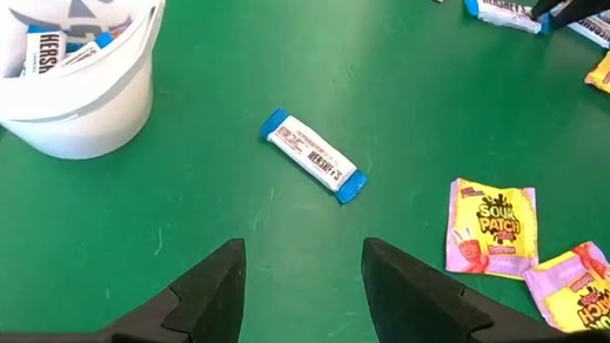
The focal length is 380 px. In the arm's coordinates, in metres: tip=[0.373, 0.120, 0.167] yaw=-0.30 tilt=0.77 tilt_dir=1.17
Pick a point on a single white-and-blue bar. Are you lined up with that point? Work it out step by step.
Single white-and-blue bar: at (315, 156)
Going straight down, the gripper lands at: (268, 317)
Error right in the image ~ 0.038 m
Error up in the image ~ 0.125 m
Image right, in the arm's axes = (cos(yaw), sin(yaw)) = (cos(-0.30), sin(-0.30)) = (0.955, -0.296)
Image up, in the arm's axes = (-sin(yaw), cos(yaw)) = (0.296, 0.955)
Move = error right * image right + error up * image up = 0.038 * (0.955, -0.296) + 0.125 * (0.296, 0.955) = (0.073, 0.108) m
New position = tip + move = (0.373, 0.120) + (0.073, 0.108) = (0.446, 0.228) m
Distance to move = sqrt(0.073**2 + 0.108**2) = 0.130 m
Lined up (within 0.02 m)? 0.130 >= 0.02, so no
